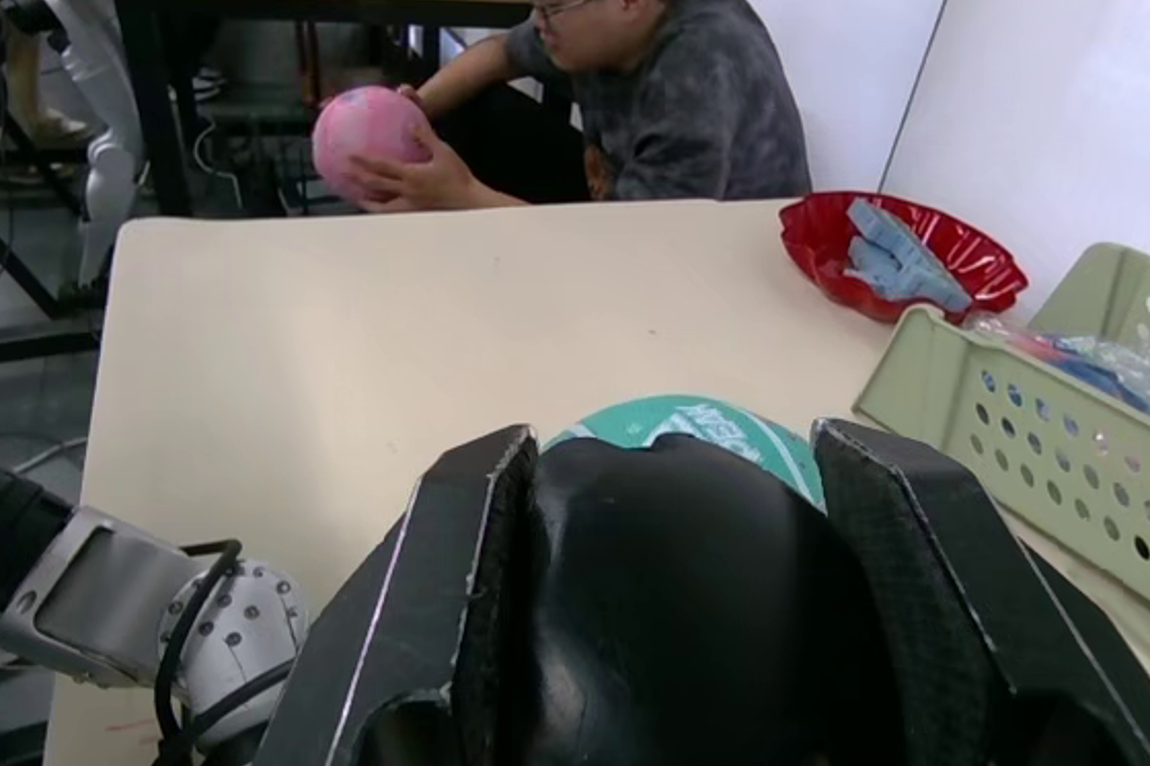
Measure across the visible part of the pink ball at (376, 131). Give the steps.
Physical span ~ 16.8 cm
Endpoints: (317, 166), (418, 107)
Span in the image = sqrt((418 - 317)**2 + (166 - 107)**2) = 117 px
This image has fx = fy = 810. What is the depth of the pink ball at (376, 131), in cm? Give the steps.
Depth = focal length * physical span / span in the image = 810 * 16.8 / 117 = 116.3 cm
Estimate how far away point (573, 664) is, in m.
0.07
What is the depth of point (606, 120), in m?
1.17
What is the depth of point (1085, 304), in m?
0.66
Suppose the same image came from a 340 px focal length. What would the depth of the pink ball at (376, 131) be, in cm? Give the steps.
Depth = focal length * physical span / span in the image = 340 * 16.8 / 117 = 48.8 cm
